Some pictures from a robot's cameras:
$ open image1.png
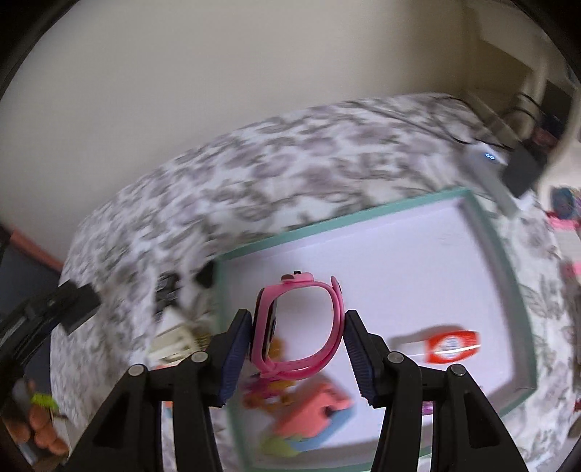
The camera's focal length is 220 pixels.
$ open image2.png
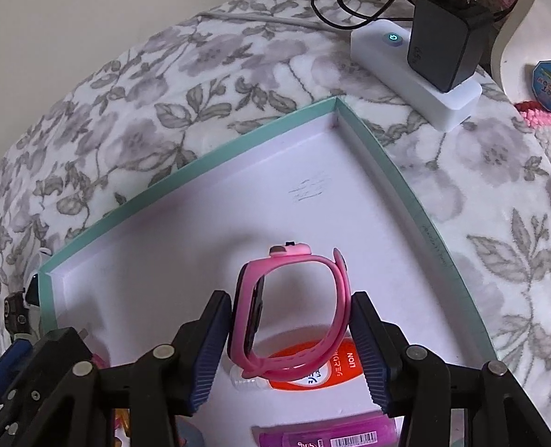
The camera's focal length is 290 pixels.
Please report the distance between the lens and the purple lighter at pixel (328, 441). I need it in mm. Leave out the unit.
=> 125
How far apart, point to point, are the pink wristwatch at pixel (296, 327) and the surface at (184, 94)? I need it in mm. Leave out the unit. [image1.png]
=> 473
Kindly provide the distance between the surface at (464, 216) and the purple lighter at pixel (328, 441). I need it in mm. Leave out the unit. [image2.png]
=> 164
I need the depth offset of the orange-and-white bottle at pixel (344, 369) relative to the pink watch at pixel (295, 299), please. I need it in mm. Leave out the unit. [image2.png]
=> -37
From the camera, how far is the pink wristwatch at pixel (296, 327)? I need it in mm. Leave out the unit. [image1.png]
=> 206
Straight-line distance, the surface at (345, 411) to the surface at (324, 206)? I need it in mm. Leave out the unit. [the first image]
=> 210
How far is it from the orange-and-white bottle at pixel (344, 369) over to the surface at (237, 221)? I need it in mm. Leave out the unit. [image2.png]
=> 115
